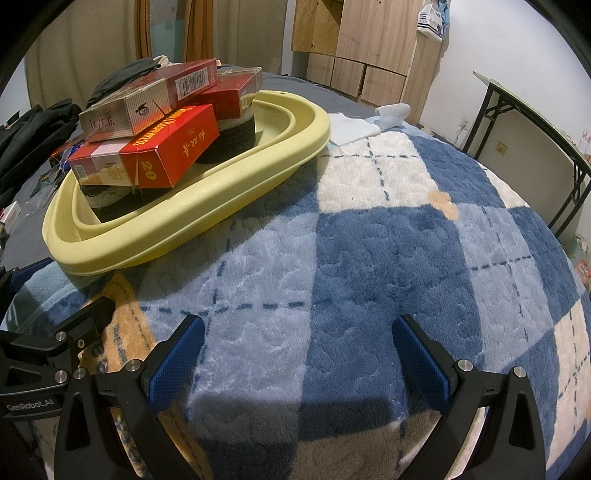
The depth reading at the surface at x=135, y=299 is 0.134m.
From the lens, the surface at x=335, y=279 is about 0.155m away.
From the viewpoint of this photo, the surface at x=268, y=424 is 0.097m away.
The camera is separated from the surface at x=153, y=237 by 0.118m.
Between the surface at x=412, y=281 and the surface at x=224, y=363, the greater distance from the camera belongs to the surface at x=412, y=281.
